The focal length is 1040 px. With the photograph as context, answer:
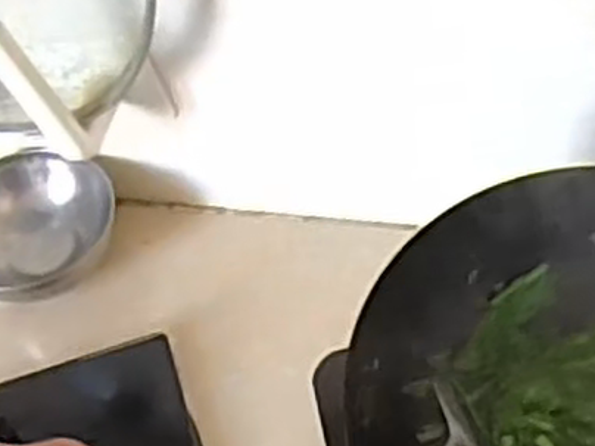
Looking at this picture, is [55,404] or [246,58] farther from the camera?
[55,404]

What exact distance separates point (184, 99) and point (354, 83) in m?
0.111

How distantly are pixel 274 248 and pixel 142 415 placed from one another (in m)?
0.267

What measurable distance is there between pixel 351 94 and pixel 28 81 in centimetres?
19.1

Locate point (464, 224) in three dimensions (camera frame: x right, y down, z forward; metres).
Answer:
(0.098, 0.001, 0.603)

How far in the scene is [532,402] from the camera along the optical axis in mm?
544

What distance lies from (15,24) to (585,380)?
1.219ft

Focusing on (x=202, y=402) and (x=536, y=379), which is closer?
(x=536, y=379)

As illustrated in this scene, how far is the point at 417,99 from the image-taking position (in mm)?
647

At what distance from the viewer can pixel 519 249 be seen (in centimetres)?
59.5

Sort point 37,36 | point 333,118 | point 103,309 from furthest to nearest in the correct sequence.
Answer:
point 103,309 > point 333,118 > point 37,36

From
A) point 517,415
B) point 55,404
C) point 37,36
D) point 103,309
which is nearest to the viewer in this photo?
point 517,415

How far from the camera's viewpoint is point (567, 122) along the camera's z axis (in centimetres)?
62.0

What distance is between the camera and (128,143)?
69.7 centimetres

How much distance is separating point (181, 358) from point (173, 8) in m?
0.219

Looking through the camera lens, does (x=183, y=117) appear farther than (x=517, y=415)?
Yes

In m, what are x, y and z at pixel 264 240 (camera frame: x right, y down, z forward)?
(-0.023, 0.013, 0.752)

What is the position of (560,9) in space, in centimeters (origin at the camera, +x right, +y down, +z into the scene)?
(14.5, -11.8, 56.4)

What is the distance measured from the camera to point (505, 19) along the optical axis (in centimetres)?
58.2

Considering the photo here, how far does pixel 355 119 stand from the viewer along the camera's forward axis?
675mm

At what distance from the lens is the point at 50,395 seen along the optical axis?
933mm

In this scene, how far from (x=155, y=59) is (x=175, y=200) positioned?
130mm

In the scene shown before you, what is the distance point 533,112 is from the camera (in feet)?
2.048
